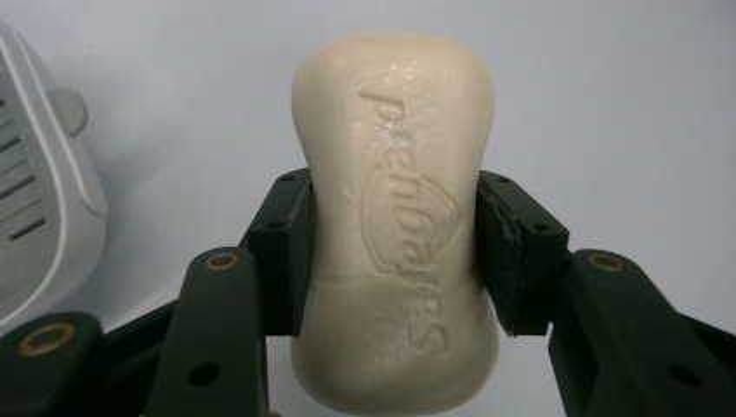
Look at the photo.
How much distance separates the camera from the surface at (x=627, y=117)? Approximately 8.9 inches.
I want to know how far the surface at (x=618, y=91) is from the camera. Approximately 9.0 inches.
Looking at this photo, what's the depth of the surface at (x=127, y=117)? Approximately 7.3 inches.
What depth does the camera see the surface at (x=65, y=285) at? Approximately 5.3 inches.
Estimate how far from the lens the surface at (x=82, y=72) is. Approximately 7.3 inches.
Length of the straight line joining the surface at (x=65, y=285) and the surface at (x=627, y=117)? Approximately 11.6 inches.
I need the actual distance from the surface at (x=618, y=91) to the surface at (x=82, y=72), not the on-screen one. Approximately 11.8 inches.
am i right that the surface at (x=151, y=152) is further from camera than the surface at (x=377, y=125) Yes.
